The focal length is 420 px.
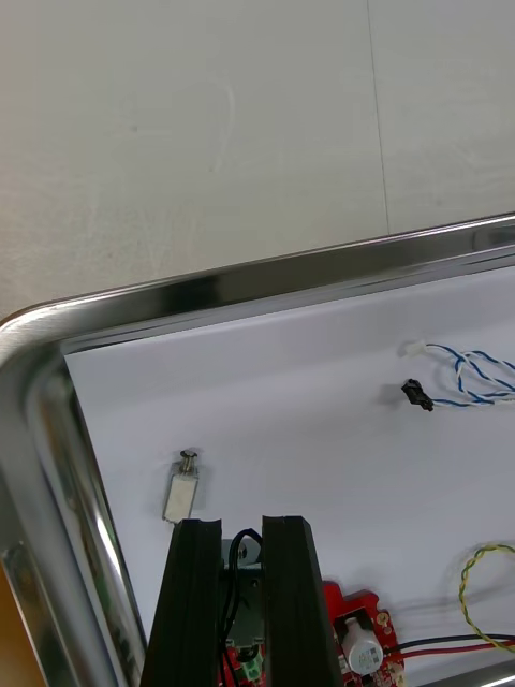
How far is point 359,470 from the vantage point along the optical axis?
0.19 metres

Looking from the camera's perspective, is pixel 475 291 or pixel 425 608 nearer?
pixel 475 291

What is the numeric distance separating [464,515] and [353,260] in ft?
0.47

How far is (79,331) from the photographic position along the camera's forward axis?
12.8 cm

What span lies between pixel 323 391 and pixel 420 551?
0.320 feet

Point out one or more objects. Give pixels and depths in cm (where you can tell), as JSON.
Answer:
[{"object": "metal tray", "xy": [269, 286], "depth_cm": 13.5}, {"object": "black cable", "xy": [234, 579]}]

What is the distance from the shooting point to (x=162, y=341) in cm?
16.1

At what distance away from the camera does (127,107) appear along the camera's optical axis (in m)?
0.15

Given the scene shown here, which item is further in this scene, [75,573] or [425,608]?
[425,608]

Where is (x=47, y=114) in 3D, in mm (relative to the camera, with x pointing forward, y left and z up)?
(144, 69, 76)

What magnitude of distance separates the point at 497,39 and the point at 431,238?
0.09 meters

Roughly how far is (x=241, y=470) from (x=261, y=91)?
0.486 ft

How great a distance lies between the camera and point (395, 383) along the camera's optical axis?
180 millimetres

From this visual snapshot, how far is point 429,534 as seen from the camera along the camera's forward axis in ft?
0.65

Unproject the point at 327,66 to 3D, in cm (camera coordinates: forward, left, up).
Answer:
(15.3, -3.0, 9.8)

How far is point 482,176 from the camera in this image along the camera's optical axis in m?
0.17

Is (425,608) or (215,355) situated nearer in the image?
(215,355)

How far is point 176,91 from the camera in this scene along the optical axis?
14.8cm
